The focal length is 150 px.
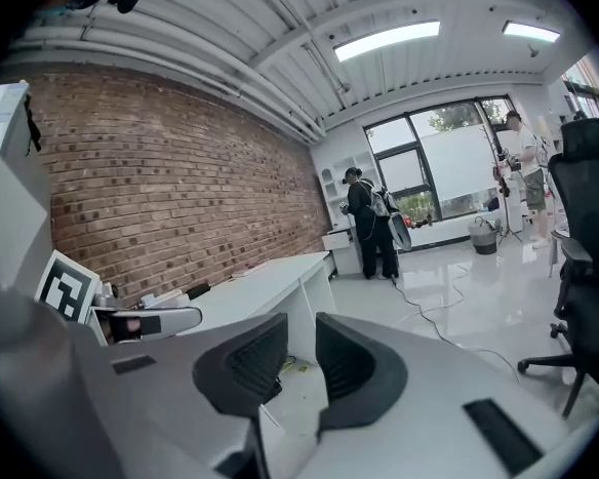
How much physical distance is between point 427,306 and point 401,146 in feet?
8.908

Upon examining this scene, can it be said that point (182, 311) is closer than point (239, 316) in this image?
Yes

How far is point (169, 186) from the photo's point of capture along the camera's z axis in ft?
2.619

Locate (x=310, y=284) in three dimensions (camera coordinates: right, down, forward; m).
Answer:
(0.077, 0.324, 1.087)

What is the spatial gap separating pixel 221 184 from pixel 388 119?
10.234 feet

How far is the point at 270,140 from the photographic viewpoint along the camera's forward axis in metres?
1.817

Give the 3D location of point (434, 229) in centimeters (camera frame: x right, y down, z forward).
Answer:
(227.3, -16.9, 213.0)

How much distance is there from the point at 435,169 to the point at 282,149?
2678 millimetres

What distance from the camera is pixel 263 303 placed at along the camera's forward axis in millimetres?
542

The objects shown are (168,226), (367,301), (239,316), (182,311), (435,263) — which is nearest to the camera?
(182,311)

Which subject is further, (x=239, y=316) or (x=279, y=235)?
(x=279, y=235)

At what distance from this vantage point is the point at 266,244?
4.800 ft

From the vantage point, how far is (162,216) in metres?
0.750

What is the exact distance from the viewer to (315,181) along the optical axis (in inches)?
110.36

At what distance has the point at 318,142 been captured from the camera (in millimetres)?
2741

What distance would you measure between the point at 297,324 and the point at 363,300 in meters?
0.990

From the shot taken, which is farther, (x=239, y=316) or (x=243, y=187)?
(x=243, y=187)

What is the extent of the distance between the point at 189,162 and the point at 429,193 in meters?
3.429

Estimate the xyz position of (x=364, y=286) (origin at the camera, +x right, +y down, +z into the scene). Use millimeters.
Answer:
(831, 606, 1858)

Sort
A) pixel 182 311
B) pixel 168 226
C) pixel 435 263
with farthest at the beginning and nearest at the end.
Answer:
pixel 435 263 > pixel 168 226 > pixel 182 311

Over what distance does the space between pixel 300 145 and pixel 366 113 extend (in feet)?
4.632

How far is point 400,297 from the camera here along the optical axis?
1357mm

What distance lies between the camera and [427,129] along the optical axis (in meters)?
1.986
